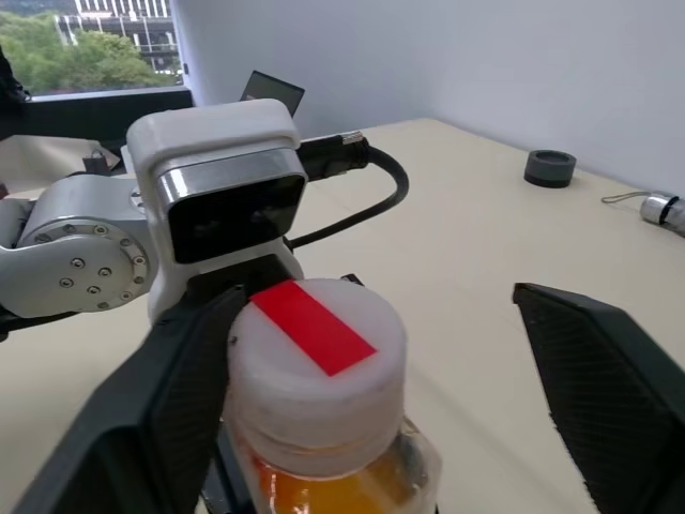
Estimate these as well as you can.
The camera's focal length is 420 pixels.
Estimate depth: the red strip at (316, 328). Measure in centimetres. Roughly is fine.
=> ~10 centimetres.
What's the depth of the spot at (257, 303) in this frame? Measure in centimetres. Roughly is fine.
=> ~10 centimetres.
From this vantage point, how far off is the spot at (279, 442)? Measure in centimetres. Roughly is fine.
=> ~9 centimetres.
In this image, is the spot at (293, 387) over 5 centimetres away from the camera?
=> Yes.
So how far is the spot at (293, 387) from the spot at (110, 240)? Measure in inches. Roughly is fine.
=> ~6 inches.
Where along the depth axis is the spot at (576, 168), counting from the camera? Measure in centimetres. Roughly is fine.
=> ~66 centimetres.
